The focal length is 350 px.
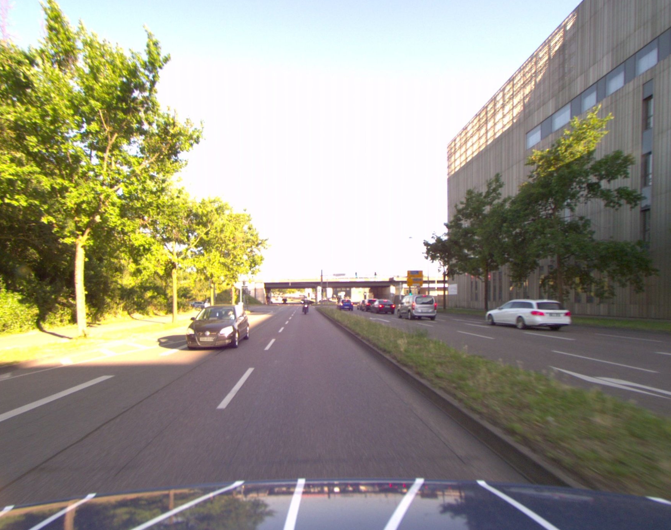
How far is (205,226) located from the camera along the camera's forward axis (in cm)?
2388

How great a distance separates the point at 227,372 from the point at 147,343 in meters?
8.01

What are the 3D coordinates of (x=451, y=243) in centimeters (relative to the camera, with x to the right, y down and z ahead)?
(1124, -188, 3659)

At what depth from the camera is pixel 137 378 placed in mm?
7166

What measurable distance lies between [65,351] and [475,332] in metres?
16.3

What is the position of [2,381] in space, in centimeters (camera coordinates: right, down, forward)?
(-754, 262, 695)

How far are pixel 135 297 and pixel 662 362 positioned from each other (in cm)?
3441

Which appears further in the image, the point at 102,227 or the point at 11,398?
the point at 102,227

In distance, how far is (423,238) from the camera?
138 feet

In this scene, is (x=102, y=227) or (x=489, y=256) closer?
(x=102, y=227)

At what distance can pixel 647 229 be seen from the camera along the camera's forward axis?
2773 centimetres

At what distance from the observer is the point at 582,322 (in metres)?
15.8

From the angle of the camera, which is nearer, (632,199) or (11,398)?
(11,398)

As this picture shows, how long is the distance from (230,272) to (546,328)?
1041 inches

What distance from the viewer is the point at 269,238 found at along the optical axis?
3334 cm

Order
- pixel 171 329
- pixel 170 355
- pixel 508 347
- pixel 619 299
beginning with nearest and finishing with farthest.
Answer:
pixel 170 355 → pixel 508 347 → pixel 171 329 → pixel 619 299

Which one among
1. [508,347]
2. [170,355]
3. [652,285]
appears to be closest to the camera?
[170,355]

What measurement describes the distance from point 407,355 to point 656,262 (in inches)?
1064

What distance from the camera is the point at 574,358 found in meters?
9.56

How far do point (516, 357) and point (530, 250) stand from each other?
61.8ft

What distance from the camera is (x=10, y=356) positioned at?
31.9ft

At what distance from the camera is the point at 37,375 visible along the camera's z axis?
7.67 m

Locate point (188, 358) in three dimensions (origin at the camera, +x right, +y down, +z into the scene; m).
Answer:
(-4.42, 2.78, 9.78)
